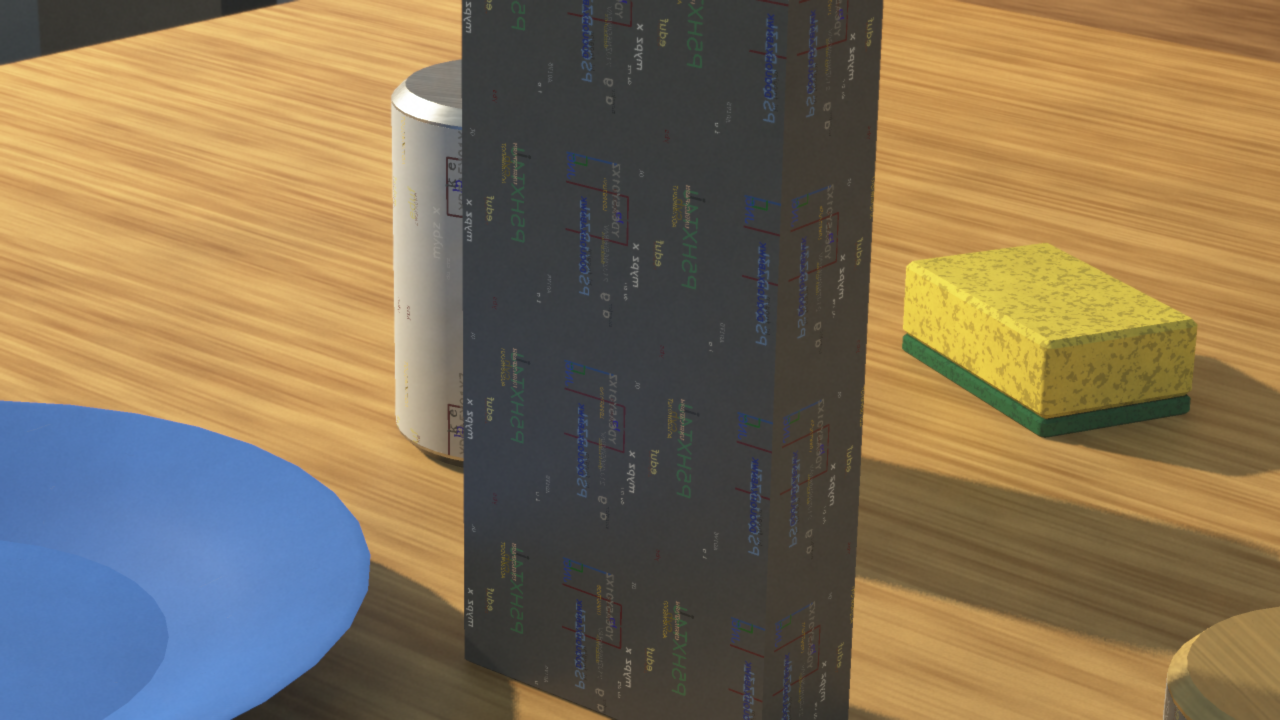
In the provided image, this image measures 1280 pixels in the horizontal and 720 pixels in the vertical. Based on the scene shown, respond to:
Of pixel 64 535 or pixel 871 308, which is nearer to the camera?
pixel 64 535

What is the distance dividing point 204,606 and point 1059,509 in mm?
250

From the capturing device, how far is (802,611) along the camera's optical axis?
647 mm

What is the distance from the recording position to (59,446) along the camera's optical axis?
785mm

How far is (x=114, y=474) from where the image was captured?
2.540 feet

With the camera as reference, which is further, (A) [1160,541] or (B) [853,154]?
(A) [1160,541]

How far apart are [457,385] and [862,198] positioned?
216mm

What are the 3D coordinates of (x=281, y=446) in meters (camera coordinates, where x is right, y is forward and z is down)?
(-0.108, 0.836, 0.026)

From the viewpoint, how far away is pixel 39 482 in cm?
77.6

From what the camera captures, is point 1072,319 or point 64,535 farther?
point 1072,319

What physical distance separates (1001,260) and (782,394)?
0.313 meters

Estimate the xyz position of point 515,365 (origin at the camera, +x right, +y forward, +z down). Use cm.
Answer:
(-3.0, 66.4, 0.1)

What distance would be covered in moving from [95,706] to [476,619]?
0.316 ft

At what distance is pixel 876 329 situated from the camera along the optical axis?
944 mm

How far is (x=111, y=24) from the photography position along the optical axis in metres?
3.723

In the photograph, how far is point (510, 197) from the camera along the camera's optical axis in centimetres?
65.0

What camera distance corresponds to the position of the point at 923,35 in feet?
4.406
